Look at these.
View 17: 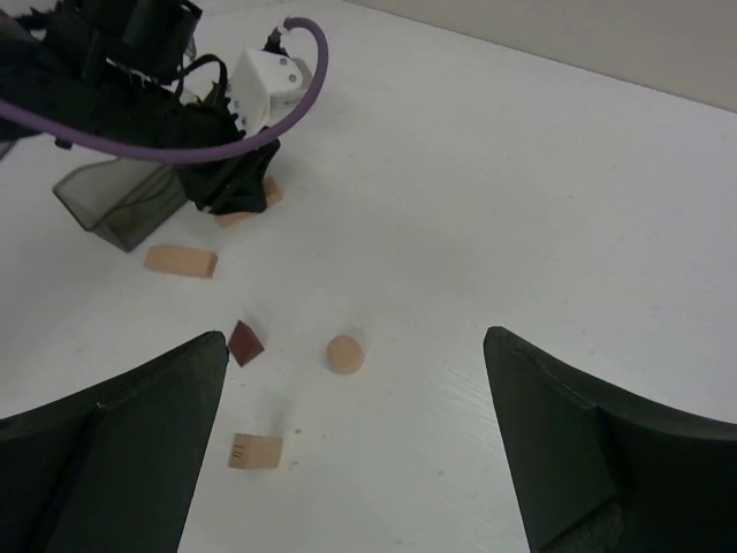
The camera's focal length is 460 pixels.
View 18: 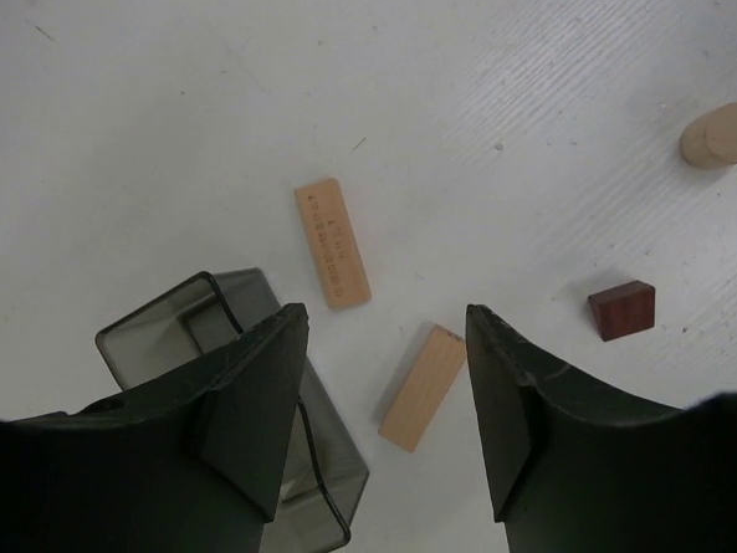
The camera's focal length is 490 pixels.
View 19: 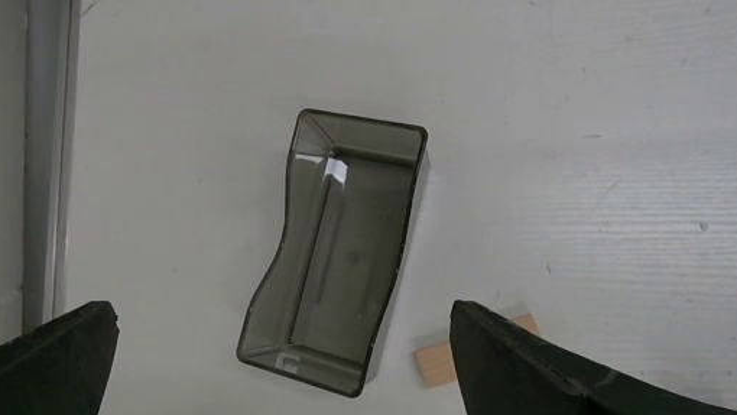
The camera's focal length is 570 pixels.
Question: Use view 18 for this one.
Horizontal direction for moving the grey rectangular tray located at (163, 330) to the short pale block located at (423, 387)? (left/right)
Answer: Right.

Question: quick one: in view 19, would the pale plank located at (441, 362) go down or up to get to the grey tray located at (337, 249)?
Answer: Up.

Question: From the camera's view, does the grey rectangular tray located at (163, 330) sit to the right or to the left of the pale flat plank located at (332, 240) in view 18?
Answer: Left.

